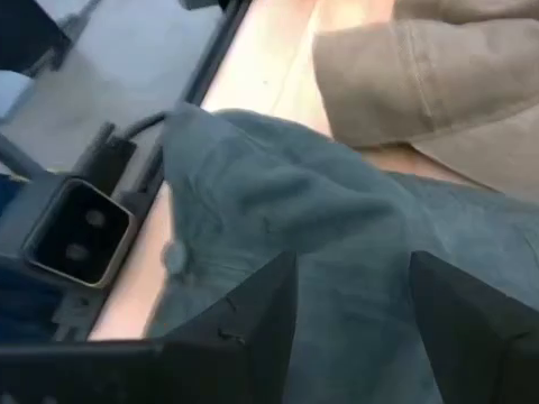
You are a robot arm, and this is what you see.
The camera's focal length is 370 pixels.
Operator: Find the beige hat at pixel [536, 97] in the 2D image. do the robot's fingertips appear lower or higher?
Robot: lower
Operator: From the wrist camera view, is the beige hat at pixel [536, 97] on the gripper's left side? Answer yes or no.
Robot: no
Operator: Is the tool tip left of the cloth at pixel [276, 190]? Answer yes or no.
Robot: no
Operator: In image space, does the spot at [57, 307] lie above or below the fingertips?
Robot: below
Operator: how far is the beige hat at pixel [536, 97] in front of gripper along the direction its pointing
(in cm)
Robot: ~6.8 centimetres
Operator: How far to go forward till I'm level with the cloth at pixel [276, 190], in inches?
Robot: ~1.2 inches
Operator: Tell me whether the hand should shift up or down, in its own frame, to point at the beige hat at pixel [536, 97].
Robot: up
